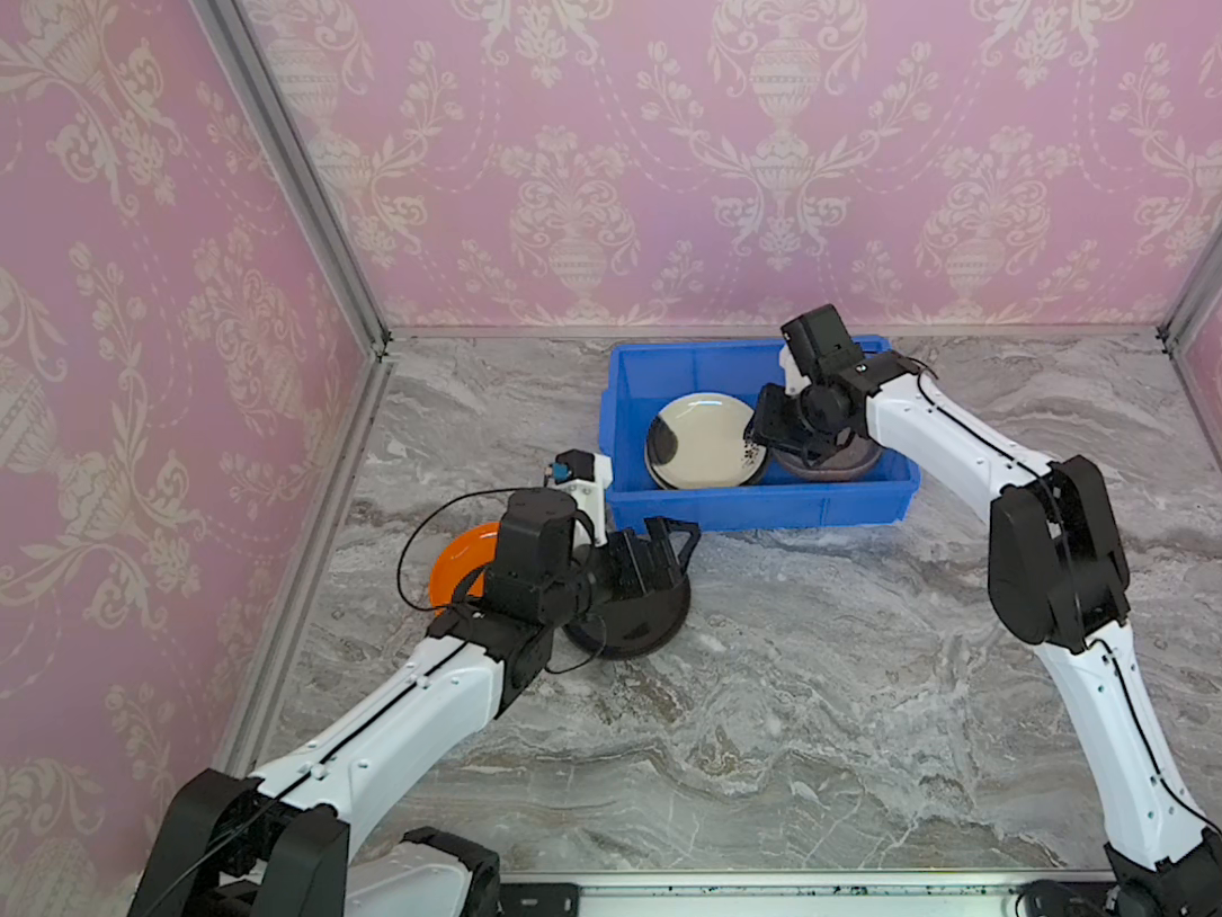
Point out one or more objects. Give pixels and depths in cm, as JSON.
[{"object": "black round plate", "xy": [615, 631], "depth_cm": 91.9}]
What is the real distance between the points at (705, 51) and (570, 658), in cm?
69.5
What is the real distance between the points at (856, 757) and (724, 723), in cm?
13.9
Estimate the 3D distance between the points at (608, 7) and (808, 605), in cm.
69.8
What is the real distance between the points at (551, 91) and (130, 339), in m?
0.506
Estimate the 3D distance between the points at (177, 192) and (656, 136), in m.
0.510
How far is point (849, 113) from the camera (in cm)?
99.6
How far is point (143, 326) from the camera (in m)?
0.795
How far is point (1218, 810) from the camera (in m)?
0.816
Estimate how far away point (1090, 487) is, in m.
0.635
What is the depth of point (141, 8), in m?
0.794
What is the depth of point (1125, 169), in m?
1.057
